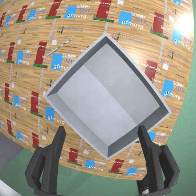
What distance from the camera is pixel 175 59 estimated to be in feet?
0.739

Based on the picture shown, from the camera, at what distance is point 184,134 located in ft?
3.283

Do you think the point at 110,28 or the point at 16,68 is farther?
the point at 16,68

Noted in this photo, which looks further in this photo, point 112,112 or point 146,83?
point 112,112

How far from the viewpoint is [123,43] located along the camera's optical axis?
23.7 centimetres

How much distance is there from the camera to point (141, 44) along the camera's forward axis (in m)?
0.232

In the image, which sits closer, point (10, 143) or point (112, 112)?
point (112, 112)

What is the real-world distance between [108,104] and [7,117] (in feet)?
1.356

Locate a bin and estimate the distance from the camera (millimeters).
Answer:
[107,98], 267 millimeters

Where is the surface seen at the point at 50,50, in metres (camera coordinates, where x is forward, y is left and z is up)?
(0.262, 0.131, 0.130)

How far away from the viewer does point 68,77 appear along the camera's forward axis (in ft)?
0.834

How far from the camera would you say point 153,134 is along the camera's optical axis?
10.84 inches

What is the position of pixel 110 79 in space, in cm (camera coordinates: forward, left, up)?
(25.7, -3.0, 4.5)

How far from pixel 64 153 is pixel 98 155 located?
119 millimetres

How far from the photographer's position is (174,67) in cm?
23.1

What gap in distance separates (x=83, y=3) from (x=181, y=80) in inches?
13.59

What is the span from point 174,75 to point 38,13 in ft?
1.474

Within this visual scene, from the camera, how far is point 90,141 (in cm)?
24.5
